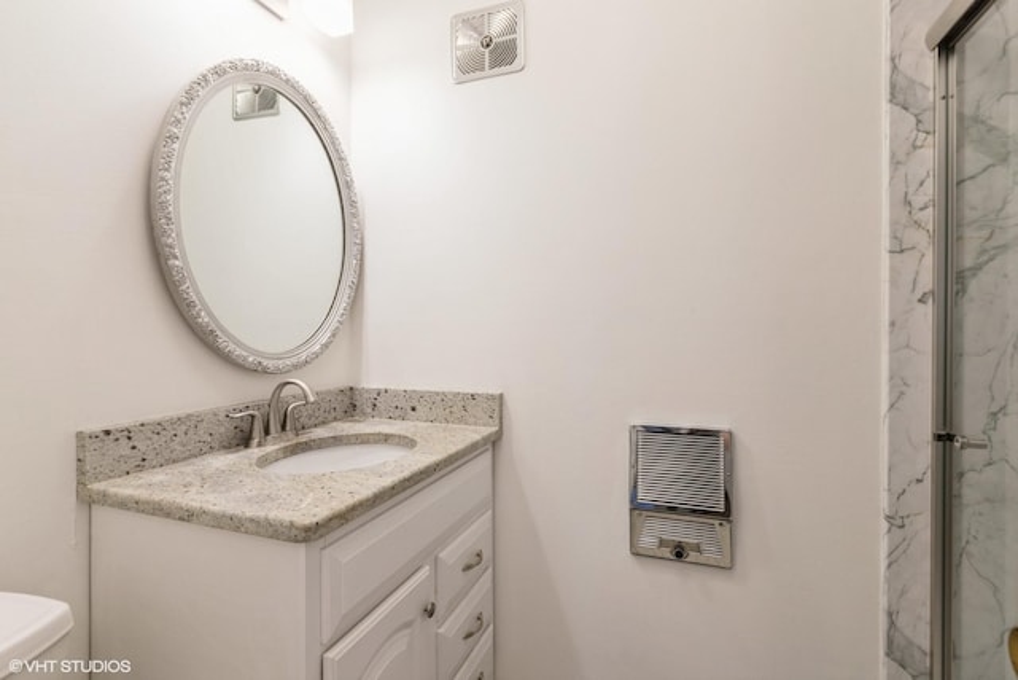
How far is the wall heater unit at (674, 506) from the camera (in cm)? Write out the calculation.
Edges: (681, 427), (681, 562)
True size ~ 36.0 cm
Apparent size = 562 - 427 = 135 px
Focal length ~ 470 px
Depth = focal length * true size / apparent size = 470 * 36.0 / 135 = 125.3 cm
